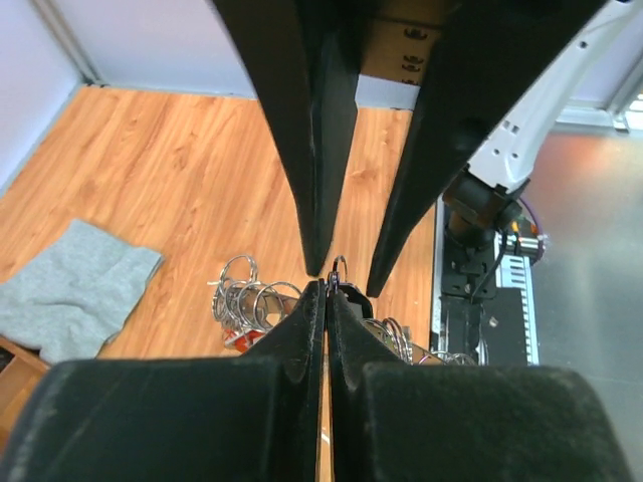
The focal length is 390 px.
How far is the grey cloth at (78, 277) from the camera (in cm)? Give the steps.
True size ≈ 17.6 cm
Endpoints: (36, 349), (105, 233)
Size in pixels = √((105 − 36)² + (349 − 233)²) = 135 px
Depth = focal length × true size / size in pixels = 390 × 17.6 / 135 = 50.8 cm
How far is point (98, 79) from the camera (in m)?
0.828
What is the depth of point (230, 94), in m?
0.797
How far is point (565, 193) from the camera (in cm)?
59.9
